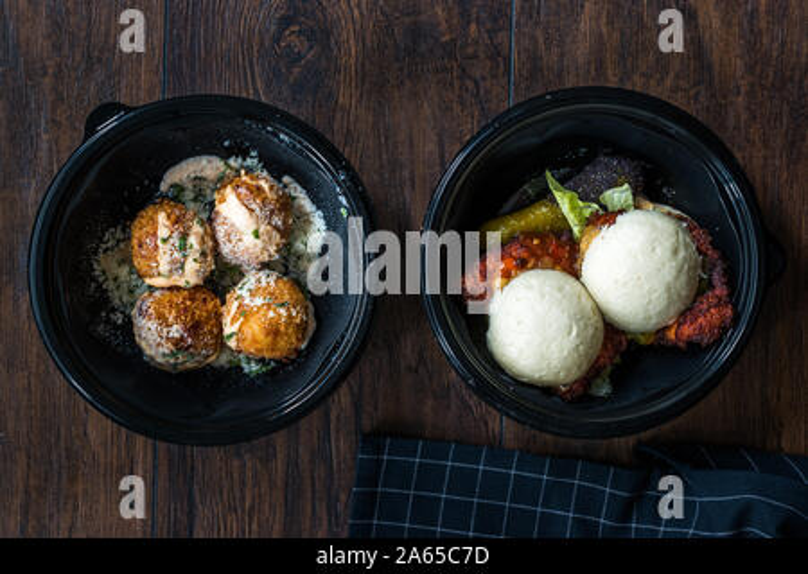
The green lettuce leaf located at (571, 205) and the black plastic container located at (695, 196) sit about 6.7 centimetres from each other.
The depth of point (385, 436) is 66.9 centimetres.
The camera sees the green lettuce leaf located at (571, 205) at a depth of 62.2 centimetres.
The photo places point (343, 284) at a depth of 62.2 centimetres.
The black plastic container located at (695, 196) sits 62.4 centimetres from the camera.
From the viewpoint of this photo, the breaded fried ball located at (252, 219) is 59.7 centimetres away.
